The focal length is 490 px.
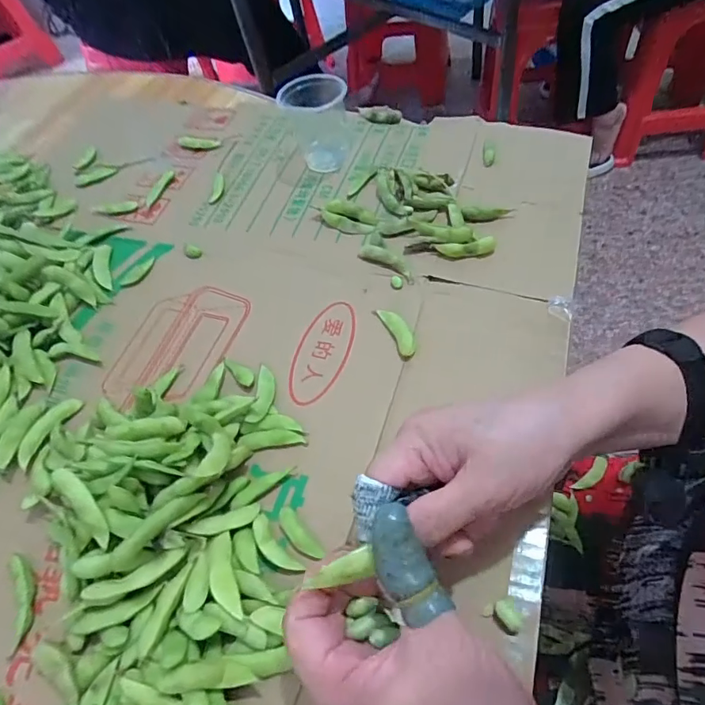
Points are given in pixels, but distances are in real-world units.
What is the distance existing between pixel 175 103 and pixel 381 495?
0.585 meters

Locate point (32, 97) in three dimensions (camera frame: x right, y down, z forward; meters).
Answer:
(-0.401, -0.321, 0.679)

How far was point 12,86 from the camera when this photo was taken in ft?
2.277

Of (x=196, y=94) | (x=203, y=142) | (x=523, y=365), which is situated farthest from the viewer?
(x=196, y=94)

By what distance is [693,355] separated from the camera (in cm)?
25.9

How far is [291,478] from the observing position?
0.324 meters

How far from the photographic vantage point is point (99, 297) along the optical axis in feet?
1.470

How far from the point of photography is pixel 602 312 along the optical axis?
1.186 meters

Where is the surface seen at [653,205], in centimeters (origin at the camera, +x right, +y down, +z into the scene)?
(88.0, -42.5, 135.8)

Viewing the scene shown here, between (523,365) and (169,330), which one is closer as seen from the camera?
(523,365)

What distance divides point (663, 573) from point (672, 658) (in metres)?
0.057

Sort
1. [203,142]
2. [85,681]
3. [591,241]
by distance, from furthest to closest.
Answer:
[591,241] > [203,142] > [85,681]

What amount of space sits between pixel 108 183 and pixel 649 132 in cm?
146.8

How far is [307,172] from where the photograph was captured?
1.654ft

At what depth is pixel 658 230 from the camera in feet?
4.264

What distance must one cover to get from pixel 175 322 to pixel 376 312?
0.171 metres

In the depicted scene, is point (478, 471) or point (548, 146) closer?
point (478, 471)

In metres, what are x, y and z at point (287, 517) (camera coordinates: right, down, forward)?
(-0.039, 0.103, 0.304)

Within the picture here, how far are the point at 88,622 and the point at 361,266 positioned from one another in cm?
30.5

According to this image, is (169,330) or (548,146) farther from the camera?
(548,146)

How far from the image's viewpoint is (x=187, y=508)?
0.953ft

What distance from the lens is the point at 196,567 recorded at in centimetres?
28.5

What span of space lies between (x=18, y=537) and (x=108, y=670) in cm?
11.5
